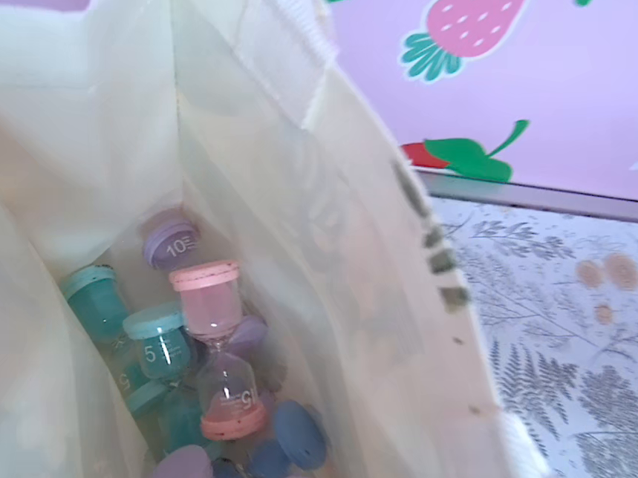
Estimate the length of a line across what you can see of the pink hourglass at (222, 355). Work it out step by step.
Real span ~ 9.8 cm
Endpoints: (202, 264), (240, 437)
Apparent span = sqrt((240 - 202)**2 + (437 - 264)**2) = 177 px
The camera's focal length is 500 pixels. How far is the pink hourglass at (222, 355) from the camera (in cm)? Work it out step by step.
Depth = focal length * real span / apparent span = 500 * 9.8 / 177 = 27.7 cm
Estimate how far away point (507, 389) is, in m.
0.420
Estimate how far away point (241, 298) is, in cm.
30.2
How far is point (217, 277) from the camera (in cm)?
28.8
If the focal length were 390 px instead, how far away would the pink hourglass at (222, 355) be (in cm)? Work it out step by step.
Depth = focal length * real span / apparent span = 390 * 9.8 / 177 = 21.6 cm
